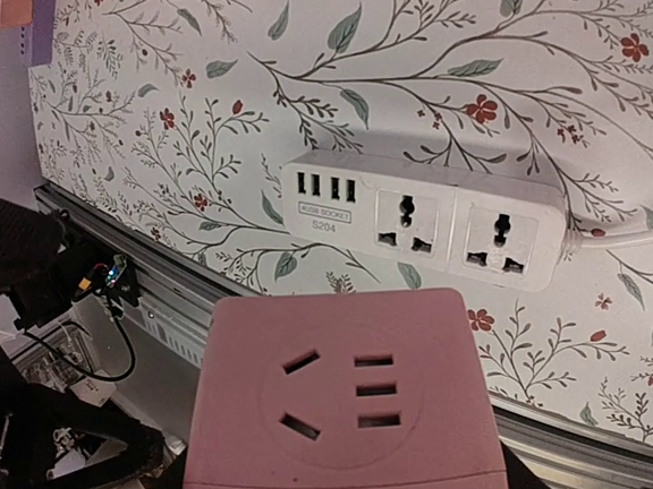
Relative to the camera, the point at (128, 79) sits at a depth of 30.2 cm.
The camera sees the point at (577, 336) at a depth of 20.3 cm.
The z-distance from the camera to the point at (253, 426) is 6.7 cm.
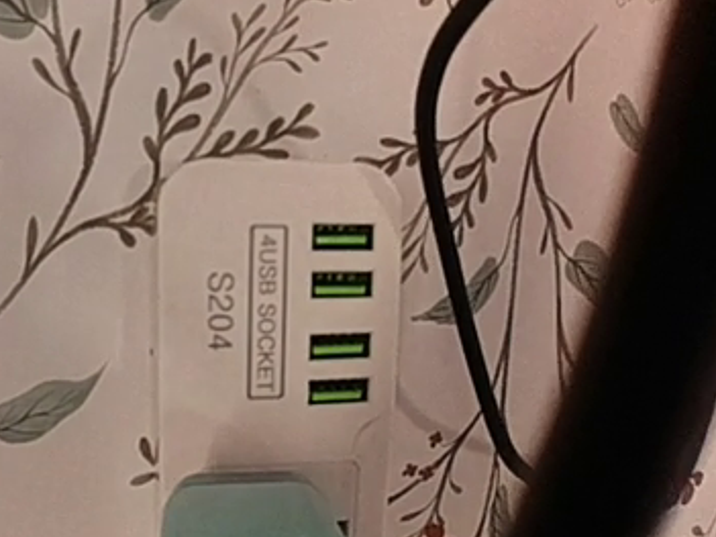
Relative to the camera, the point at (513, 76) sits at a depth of 17.9 cm.
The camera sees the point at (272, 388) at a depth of 13.5 cm.
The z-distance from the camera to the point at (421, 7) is 16.9 cm.
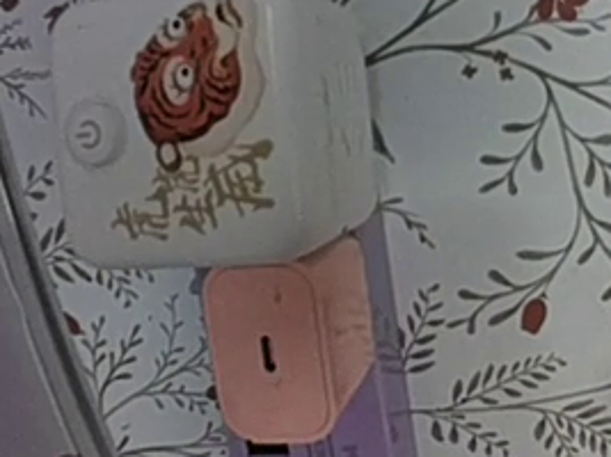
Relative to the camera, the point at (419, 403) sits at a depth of 23.7 cm.
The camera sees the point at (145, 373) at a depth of 26.5 cm.
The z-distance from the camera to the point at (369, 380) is 20.8 cm.
